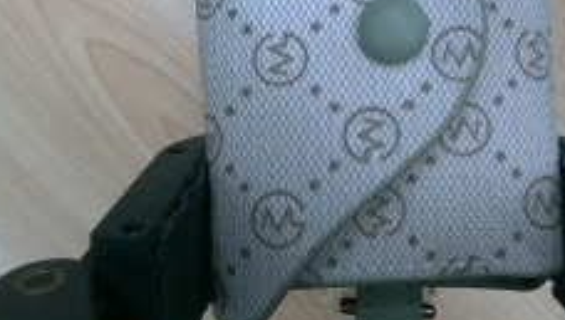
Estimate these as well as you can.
The point at <127, 78> sits 0.200 m from the camera.
The z-distance from the camera to the grey patterned pouch at <370, 26> is 0.076 m.
Going straight from the grey patterned pouch at <370, 26> to the point at <35, 3> covers 0.162 m.
Relative to the camera, the point at <531, 222> sits at a depth of 0.079 m.
The range from the camera to the point at <278, 11> is 0.079 m.
Of the point at <167, 316> and the point at <1, 177>, the more distant from the viewpoint is the point at <1, 177>.
The point at <531, 222> lies at a distance from the point at <127, 78> of about 0.158 m.
From where the picture was taken, the point at <35, 3> is about 0.199 m away.
